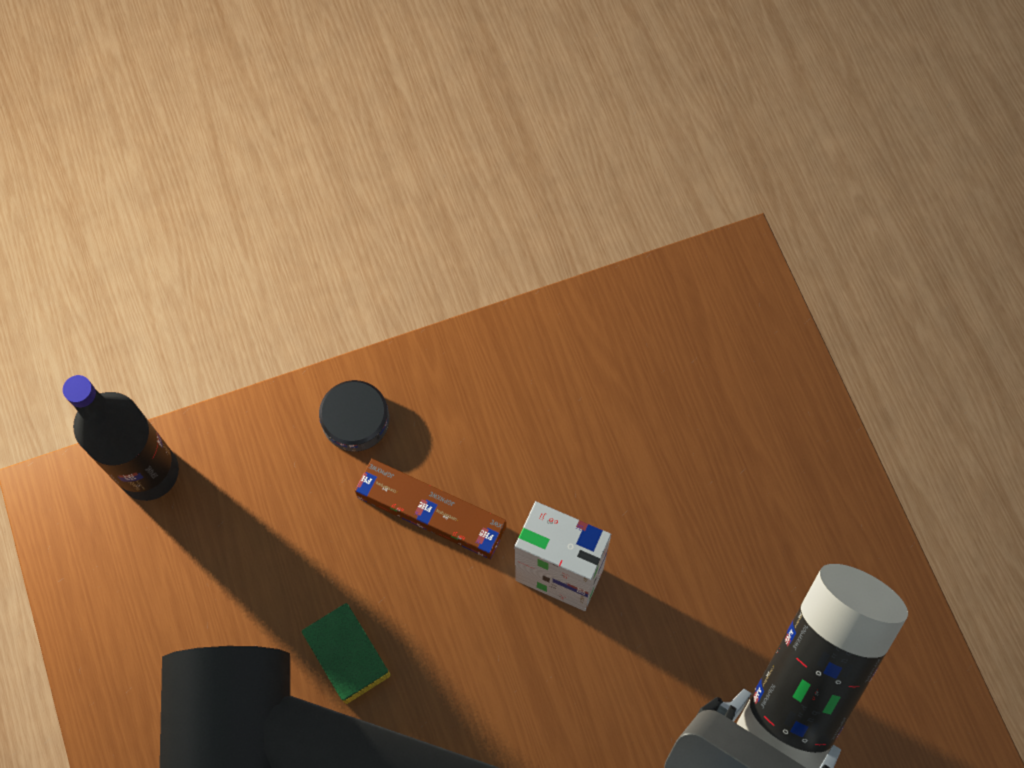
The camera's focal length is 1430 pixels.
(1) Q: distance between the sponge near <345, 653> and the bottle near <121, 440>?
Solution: ~1.2 feet
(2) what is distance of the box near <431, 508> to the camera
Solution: ~5.6 feet
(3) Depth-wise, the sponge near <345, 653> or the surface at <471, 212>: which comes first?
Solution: The sponge near <345, 653>
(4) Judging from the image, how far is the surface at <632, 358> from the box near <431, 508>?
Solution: ~1.1 feet
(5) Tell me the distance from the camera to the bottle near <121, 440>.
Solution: ~5.2 feet
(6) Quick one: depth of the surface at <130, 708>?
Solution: ~5.5 feet
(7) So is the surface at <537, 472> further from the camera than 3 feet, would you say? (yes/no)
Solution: Yes
